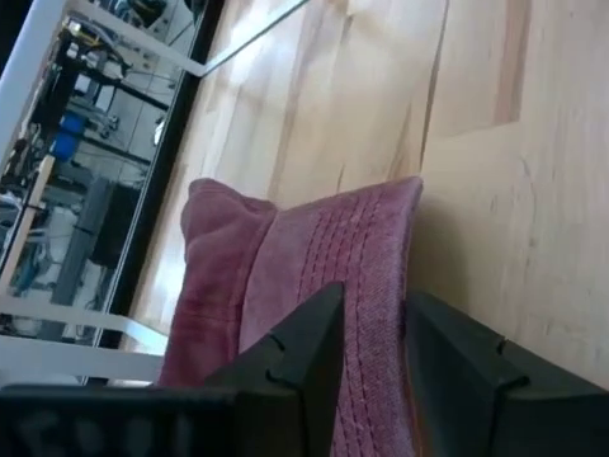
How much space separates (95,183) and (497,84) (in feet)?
9.64

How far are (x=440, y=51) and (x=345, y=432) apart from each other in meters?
0.18

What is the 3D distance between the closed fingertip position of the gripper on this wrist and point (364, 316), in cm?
1.8

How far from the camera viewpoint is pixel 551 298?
127 mm

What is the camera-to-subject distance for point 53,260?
2844mm

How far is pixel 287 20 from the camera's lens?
35.8 centimetres

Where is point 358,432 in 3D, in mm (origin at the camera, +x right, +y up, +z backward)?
(16, -61, -122)

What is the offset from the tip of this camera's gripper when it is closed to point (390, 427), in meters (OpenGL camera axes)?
(0.008, -0.036, -0.006)

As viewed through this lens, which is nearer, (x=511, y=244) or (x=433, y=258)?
(x=511, y=244)

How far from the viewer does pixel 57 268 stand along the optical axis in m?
2.84

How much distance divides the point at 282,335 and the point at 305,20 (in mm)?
316

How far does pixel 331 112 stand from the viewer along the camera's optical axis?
0.26m

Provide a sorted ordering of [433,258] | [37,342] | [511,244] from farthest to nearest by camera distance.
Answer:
[37,342], [433,258], [511,244]

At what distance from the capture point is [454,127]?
7.06 inches

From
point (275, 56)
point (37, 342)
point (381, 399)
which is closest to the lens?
point (381, 399)

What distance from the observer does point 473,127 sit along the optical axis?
0.17 metres

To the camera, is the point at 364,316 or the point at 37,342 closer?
the point at 364,316

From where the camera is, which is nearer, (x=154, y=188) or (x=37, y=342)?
(x=37, y=342)

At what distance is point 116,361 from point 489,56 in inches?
9.65

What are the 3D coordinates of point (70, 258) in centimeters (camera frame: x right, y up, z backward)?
(-151.1, -19.4, -274.0)

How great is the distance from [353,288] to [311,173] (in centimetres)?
13.8

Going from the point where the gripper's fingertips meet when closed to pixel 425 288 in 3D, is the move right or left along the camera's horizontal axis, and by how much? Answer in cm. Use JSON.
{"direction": "right", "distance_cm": 3.3}

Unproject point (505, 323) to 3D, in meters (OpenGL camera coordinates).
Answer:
(0.069, -0.033, -0.137)

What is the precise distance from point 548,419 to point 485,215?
11.8 cm

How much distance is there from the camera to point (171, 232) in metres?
0.42

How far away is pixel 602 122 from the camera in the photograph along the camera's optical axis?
13.1 centimetres

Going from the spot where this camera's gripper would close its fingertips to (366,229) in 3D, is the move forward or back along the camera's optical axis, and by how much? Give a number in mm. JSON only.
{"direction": "forward", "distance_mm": 31}
